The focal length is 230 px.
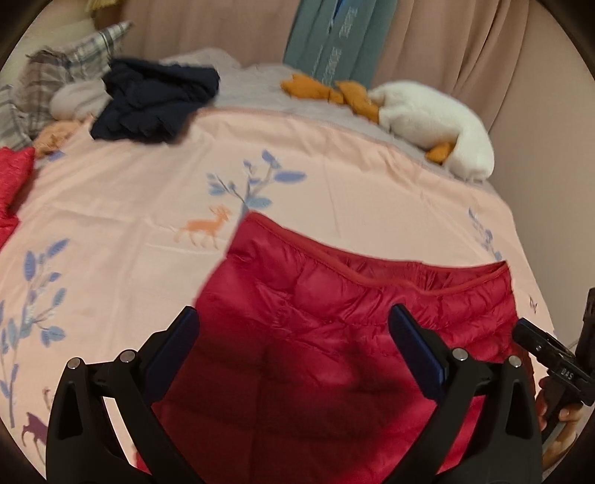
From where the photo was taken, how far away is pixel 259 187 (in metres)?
0.349

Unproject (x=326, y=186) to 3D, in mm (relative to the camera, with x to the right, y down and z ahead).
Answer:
(56, -98, 397)

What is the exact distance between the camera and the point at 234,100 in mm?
467

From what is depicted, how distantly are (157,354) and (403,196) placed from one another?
0.495 meters

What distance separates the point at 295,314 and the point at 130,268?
187 millimetres

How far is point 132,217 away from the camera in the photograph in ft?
0.810

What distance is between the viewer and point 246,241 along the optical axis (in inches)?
7.25

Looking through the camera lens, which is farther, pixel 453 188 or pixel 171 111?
pixel 453 188

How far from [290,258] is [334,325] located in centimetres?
6.3

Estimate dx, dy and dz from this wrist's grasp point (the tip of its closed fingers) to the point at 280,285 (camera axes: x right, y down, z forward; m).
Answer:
(-0.011, -0.001, 0.044)

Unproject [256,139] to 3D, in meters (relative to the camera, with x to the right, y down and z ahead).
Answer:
(-0.079, -0.210, 0.433)

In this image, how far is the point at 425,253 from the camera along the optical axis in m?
0.343

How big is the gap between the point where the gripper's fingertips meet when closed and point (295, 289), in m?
0.041

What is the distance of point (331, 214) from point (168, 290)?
251 millimetres

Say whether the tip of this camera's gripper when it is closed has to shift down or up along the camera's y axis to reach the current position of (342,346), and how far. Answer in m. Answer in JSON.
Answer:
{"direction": "down", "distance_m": 0.041}

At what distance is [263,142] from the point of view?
17.21 inches

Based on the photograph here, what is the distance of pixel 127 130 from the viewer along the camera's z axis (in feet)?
1.100

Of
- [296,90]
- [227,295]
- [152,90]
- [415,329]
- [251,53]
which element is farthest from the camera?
[251,53]

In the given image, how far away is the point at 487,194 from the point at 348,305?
704 mm

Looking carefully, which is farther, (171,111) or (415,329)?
(171,111)

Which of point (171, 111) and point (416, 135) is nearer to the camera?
point (171, 111)

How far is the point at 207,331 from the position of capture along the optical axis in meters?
0.134

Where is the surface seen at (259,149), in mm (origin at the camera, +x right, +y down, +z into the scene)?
(-71, -187, 435)

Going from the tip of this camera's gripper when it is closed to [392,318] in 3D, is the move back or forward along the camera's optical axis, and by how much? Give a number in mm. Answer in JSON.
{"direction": "back", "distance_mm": 28}

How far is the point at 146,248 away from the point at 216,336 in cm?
16.1

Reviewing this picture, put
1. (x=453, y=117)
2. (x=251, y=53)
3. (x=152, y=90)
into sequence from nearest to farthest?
(x=152, y=90), (x=453, y=117), (x=251, y=53)

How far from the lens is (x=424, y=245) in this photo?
1.167ft
